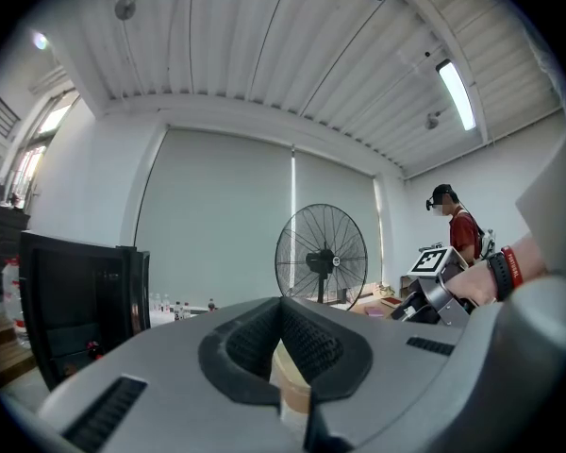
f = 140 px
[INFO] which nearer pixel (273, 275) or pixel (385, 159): pixel (273, 275)
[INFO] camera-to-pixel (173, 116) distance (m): 1.38
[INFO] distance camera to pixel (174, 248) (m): 1.30
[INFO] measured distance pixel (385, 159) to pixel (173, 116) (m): 3.78
